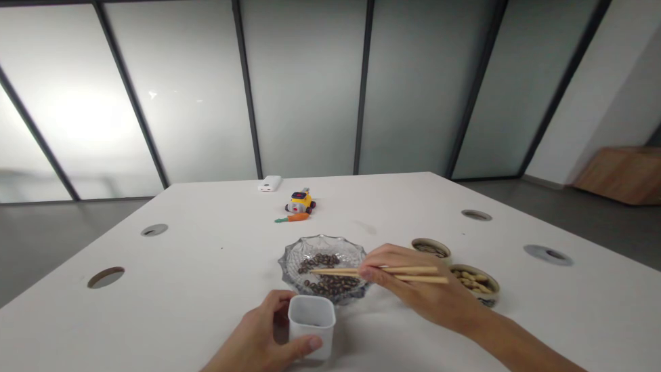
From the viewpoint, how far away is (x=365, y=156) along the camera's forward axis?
2.33 metres

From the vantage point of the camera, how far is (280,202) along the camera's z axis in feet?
2.42

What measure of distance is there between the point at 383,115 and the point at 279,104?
38.62 inches

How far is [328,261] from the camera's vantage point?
493 millimetres

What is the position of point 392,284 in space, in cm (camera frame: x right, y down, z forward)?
(6.8, 15.1, 28.8)

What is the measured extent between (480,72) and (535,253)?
2.16 metres

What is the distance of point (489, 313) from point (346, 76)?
1990 mm

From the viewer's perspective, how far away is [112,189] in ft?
7.07

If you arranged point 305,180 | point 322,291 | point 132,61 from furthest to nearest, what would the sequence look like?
point 132,61 > point 305,180 > point 322,291

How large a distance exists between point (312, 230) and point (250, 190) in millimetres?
372

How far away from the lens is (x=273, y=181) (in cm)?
88.6

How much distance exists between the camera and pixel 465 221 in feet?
2.35

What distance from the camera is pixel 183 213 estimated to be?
0.64 meters

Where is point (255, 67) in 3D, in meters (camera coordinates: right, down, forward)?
(-0.598, -1.285, 1.492)

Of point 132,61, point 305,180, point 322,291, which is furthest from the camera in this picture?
point 132,61

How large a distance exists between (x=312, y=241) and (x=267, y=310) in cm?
21.4

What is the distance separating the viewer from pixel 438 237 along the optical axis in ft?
2.02

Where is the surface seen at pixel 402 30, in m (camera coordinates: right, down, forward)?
(0.548, -1.563, 1.564)

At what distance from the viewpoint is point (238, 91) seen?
5.141ft

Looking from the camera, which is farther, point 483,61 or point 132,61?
point 483,61

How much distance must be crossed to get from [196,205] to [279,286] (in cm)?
49.2
